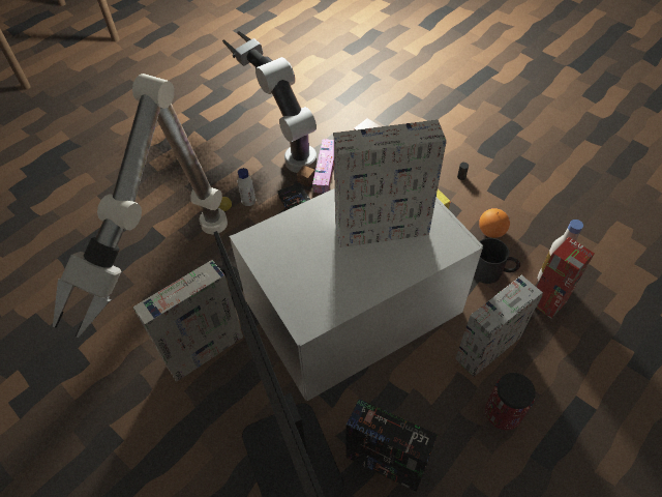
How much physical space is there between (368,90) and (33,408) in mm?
1405

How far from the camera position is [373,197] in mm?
1162

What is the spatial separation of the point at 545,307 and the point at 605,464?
38.3 cm

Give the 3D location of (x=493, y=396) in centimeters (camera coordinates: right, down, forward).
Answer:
(34.9, 31.6, 125.0)

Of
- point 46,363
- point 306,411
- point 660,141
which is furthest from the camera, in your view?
point 660,141

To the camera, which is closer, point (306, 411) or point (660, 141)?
point (306, 411)

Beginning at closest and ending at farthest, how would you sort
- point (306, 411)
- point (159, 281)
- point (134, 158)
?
point (134, 158) < point (306, 411) < point (159, 281)

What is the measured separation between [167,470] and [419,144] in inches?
34.42

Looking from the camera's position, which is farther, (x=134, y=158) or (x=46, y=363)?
(x=46, y=363)

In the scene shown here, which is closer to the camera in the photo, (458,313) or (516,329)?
(516,329)

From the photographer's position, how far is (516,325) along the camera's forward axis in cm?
131.9

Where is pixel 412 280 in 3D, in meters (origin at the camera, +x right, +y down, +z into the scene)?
(0.170, 0.066, 1.223)

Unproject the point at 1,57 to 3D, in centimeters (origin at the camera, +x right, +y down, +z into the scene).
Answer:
(-123.6, -71.6, 218.7)

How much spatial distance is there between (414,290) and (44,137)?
1386mm

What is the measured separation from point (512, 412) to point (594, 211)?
74.6 centimetres

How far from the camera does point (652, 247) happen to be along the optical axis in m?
1.600

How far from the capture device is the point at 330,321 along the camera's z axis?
1168 mm

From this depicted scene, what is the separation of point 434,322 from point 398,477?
0.387 meters

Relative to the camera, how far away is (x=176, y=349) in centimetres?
130.2

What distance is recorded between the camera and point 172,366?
1335mm

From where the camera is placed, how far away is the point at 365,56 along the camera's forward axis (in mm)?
2144

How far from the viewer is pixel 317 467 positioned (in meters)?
1.258

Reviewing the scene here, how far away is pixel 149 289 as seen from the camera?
1553 millimetres
